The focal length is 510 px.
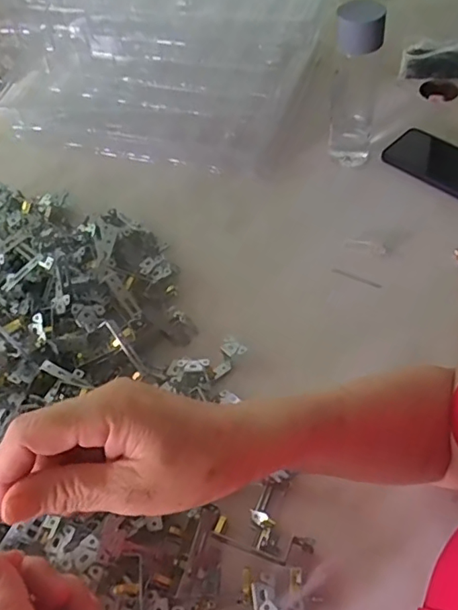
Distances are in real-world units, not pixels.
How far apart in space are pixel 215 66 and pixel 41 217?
11.80 inches

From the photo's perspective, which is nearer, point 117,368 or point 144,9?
point 117,368

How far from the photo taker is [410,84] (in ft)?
2.738

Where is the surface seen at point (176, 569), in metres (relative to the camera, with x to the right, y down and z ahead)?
(-0.044, 0.223, 0.431)

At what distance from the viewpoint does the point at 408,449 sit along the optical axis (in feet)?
1.246

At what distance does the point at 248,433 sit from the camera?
286 mm

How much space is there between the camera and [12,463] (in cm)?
25.7

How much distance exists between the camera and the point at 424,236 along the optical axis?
636 millimetres

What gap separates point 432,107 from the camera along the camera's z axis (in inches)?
31.75

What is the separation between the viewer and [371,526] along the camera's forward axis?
442mm

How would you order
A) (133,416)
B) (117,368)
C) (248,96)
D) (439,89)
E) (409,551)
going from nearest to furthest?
(133,416) → (409,551) → (117,368) → (248,96) → (439,89)

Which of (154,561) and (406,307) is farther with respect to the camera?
(406,307)

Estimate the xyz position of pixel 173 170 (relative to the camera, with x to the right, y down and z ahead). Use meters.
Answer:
(-0.077, -0.188, 0.724)

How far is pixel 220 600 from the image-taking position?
1.387 ft

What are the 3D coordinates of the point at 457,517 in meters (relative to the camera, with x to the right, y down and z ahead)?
(0.195, 0.181, 0.425)

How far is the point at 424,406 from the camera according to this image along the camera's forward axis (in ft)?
1.223

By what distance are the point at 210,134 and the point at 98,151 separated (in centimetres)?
17.9

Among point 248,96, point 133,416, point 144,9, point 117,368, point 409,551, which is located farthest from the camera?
point 248,96

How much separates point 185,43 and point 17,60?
0.915 ft

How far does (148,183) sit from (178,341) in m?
0.275

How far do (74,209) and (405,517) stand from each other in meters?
0.569

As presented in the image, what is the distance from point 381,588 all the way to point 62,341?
38.1cm
